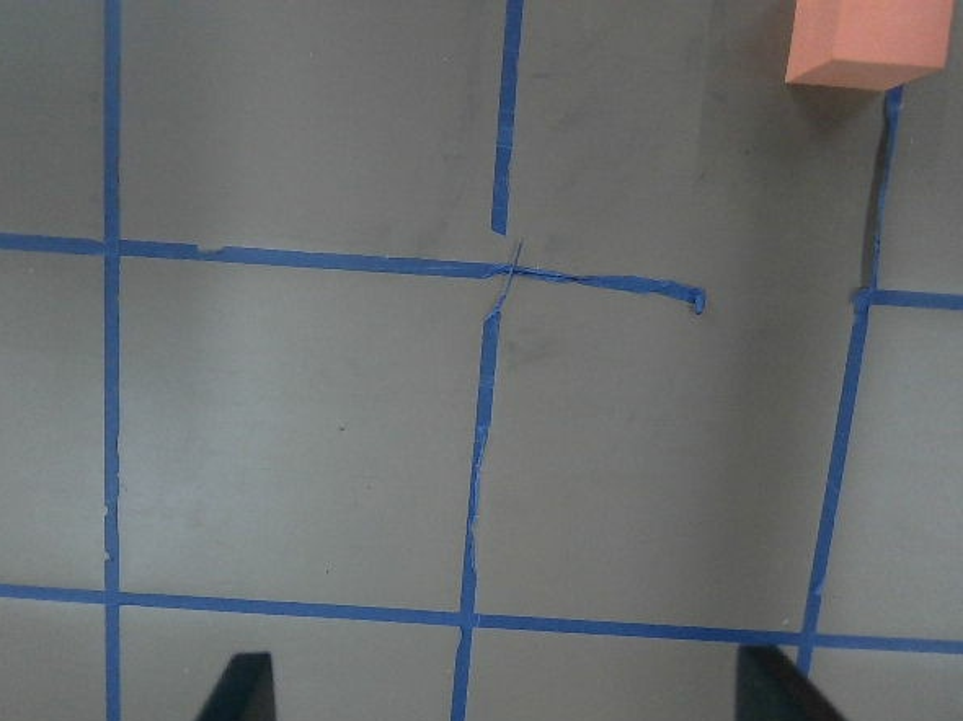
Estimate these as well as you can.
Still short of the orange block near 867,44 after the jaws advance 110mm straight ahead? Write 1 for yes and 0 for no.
1

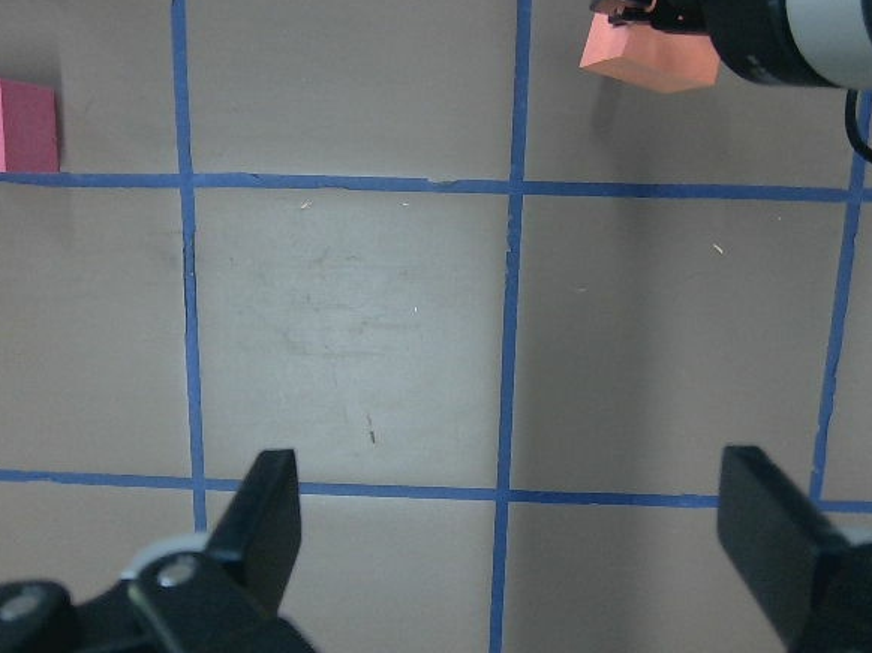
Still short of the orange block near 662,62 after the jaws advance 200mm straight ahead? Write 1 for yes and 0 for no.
1

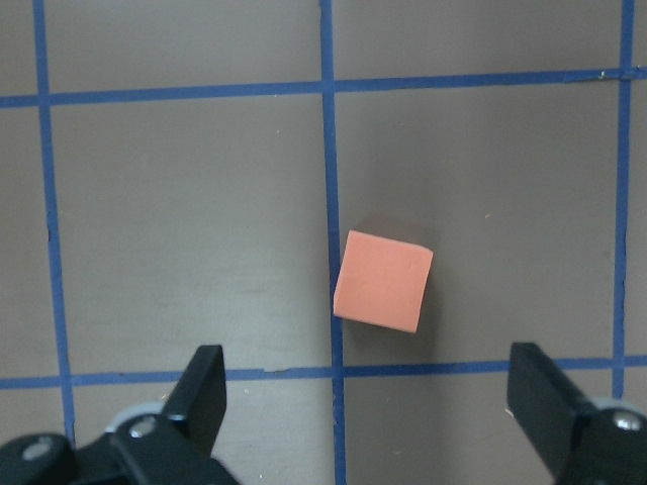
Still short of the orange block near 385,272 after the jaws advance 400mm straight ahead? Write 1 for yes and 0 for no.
0

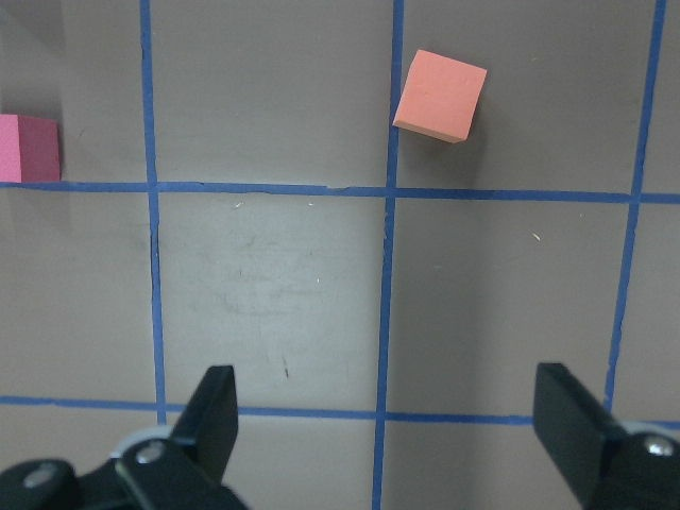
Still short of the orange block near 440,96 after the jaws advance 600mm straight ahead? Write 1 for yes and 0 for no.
0

